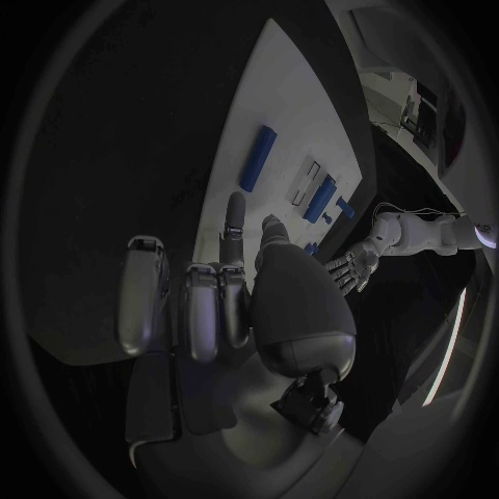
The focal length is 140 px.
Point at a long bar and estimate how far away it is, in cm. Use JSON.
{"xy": [261, 157], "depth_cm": 11.2}
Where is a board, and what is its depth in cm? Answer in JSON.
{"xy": [301, 115], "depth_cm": 11.6}
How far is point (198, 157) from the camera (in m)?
0.104
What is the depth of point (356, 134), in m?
0.175
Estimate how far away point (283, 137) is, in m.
0.125
